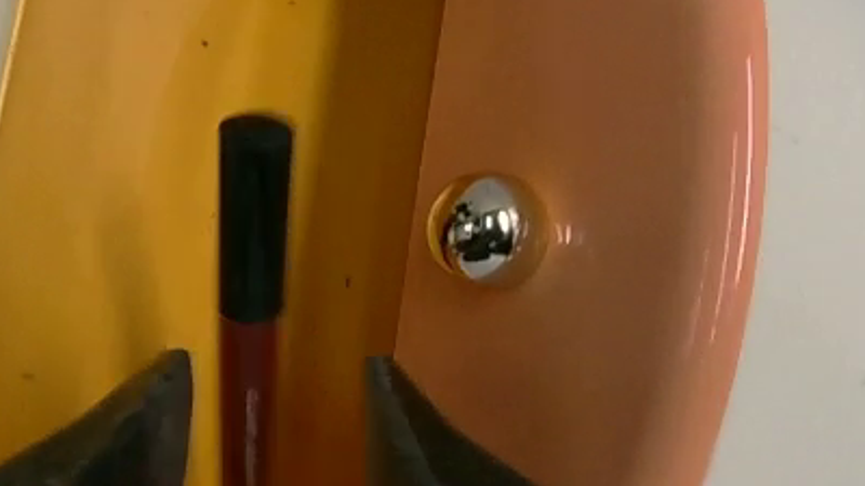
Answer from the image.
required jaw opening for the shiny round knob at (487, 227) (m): 0.02
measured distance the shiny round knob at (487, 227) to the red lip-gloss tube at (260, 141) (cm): 5
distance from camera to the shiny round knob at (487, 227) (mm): 156
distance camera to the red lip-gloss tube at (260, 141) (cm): 14
